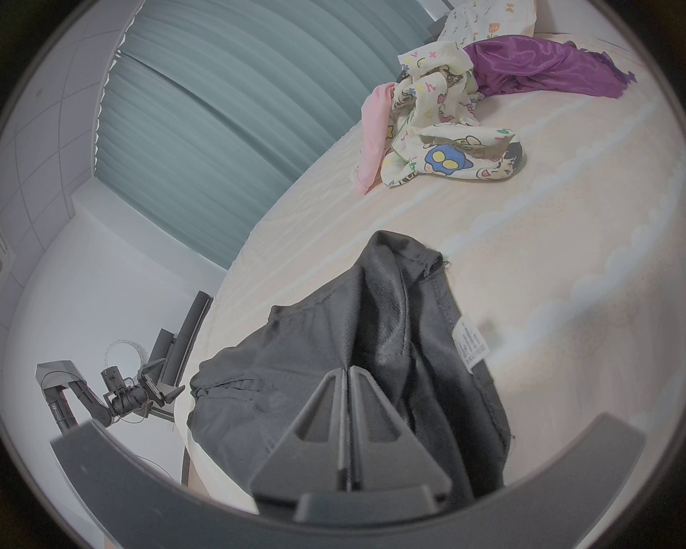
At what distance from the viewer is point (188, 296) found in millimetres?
1853

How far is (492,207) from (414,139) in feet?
0.412

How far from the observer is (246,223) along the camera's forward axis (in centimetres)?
183.7

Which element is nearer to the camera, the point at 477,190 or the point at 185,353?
the point at 477,190

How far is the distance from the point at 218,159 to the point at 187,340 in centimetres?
186.2

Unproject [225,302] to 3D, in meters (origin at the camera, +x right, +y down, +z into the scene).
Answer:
(-0.484, 0.113, 0.679)

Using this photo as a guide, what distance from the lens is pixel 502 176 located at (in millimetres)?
106

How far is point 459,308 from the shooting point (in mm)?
100

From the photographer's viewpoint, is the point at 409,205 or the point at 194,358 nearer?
the point at 409,205

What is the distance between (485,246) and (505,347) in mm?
66

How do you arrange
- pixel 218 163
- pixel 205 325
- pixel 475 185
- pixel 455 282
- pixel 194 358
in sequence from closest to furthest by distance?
1. pixel 455 282
2. pixel 475 185
3. pixel 194 358
4. pixel 205 325
5. pixel 218 163

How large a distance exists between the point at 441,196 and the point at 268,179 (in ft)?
5.614

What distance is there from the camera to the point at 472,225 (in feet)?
0.386

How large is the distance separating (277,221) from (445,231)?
2.386 feet

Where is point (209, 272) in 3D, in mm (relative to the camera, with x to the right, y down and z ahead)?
(-1731, -31, 2078)

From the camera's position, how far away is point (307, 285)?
0.242 metres

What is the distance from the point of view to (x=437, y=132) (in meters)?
0.142

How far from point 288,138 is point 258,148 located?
26.8 centimetres

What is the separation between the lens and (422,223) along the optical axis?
0.510 ft

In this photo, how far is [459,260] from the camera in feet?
0.375

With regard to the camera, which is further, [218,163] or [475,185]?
[218,163]

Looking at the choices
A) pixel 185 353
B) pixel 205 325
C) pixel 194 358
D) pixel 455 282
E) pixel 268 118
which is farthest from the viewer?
pixel 185 353

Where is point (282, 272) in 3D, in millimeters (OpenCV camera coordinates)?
(-114, -3, 339)
